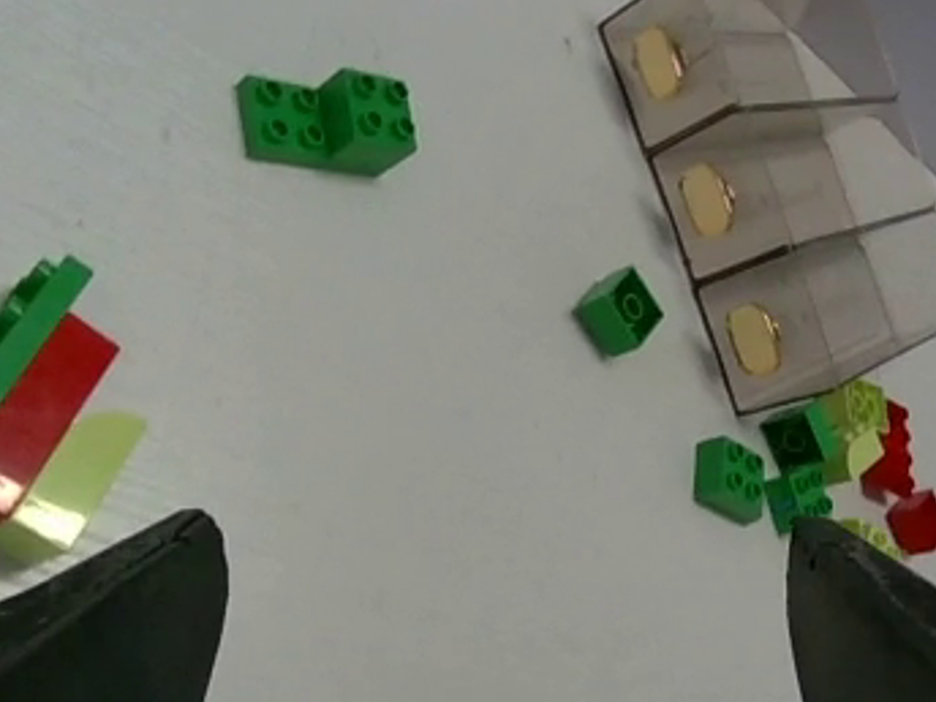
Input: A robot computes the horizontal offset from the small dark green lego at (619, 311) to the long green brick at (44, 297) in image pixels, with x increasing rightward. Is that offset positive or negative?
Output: negative
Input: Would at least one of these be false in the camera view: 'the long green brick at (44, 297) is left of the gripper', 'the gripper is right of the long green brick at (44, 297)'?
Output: no
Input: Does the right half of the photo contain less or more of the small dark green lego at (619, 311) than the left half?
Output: more
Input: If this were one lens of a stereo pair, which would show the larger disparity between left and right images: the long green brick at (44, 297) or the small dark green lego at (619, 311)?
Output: the long green brick
